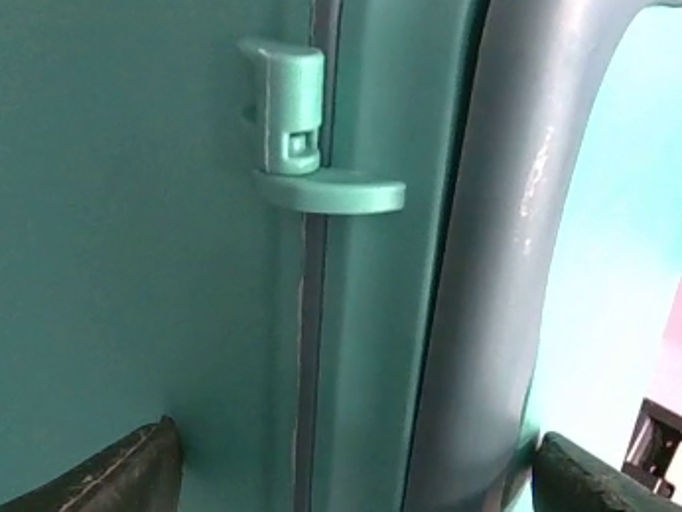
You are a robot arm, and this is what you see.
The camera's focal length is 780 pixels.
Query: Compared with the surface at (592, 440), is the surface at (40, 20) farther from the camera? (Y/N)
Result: N
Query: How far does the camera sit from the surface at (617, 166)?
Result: The depth is 13.0 cm.
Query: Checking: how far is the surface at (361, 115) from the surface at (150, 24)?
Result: It's about 4.1 cm.
